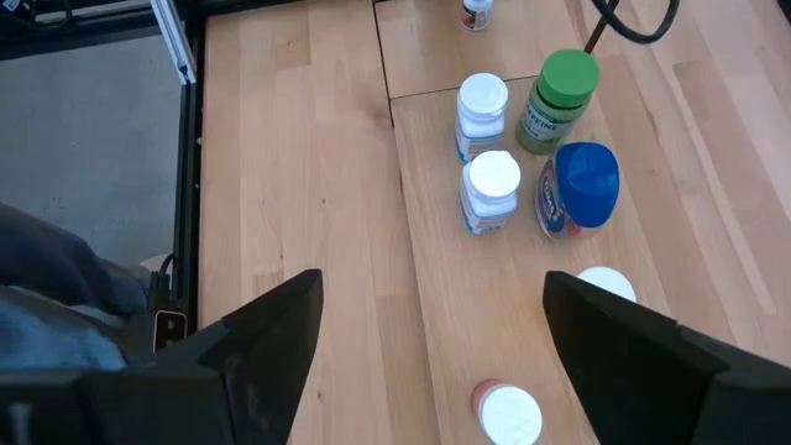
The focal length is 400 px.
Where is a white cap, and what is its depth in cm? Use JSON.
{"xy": [512, 420], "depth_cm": 25.8}
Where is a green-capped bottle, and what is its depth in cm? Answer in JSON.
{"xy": [566, 82], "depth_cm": 31.4}
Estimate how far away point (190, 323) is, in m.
0.417
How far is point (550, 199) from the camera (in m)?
0.336
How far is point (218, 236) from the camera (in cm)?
45.1
